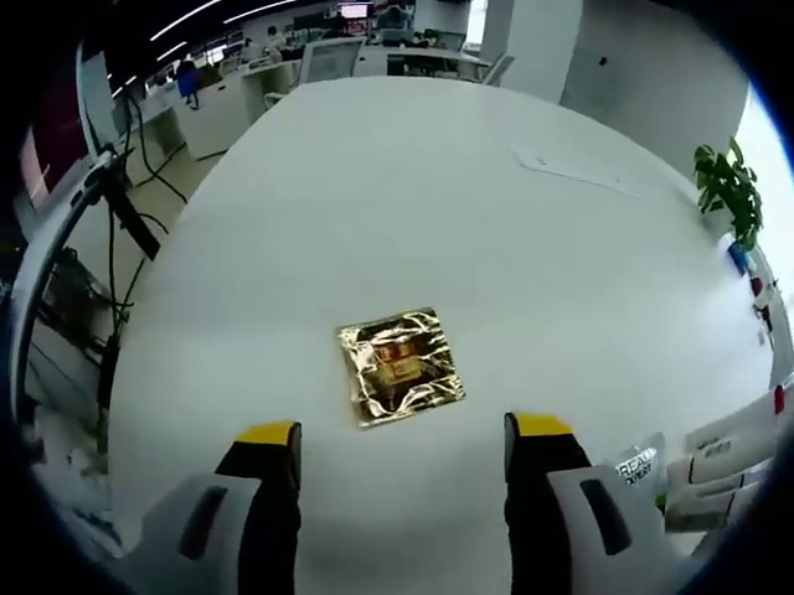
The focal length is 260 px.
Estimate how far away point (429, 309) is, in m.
0.173
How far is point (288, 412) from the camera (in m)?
0.134
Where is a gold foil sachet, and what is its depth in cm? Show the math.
Location: (398, 356)
Opposite edges: (350, 378), (450, 354)
Apparent span = sqrt((450 - 350)**2 + (378 - 354)**2) = 103 px
Actual span ~ 6.2 cm
Depth = focal length * actual span / apparent span = 260 * 6.2 / 103 = 15.7 cm
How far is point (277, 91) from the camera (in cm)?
143.7
